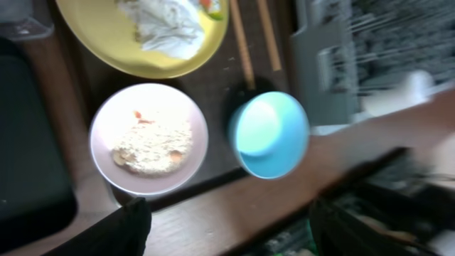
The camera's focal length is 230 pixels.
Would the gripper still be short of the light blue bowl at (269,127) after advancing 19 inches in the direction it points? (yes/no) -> no
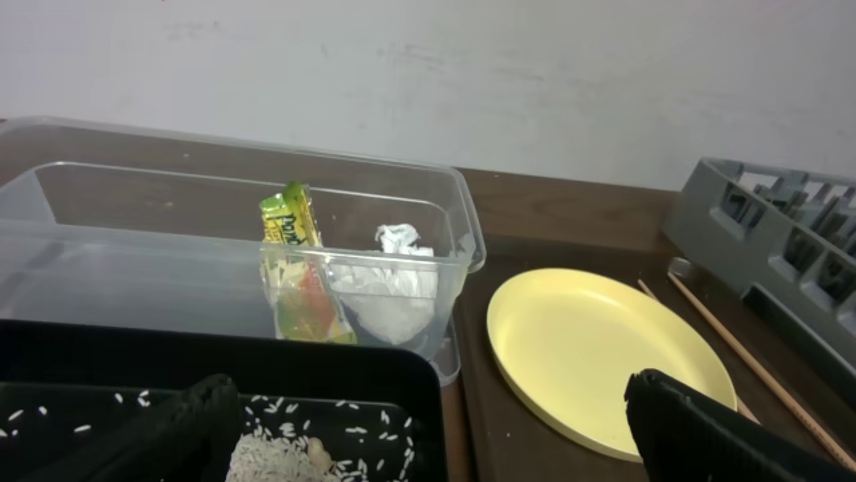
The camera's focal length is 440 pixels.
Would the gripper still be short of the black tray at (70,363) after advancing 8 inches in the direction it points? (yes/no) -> no
